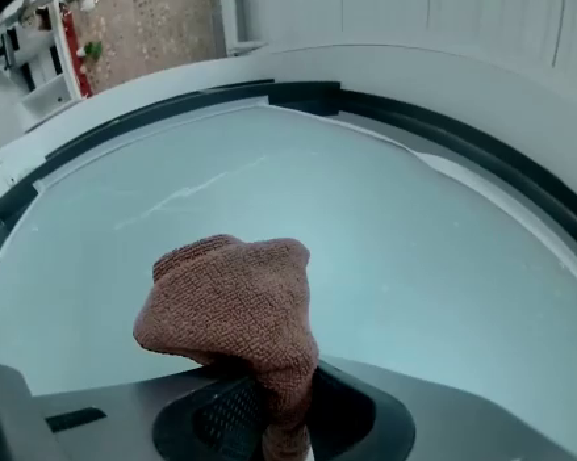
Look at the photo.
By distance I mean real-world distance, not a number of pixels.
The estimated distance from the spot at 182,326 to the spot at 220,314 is 1.7 cm.
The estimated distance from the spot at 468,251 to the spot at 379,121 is 99.5 cm.
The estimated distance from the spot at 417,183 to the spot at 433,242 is 16.3 cm.
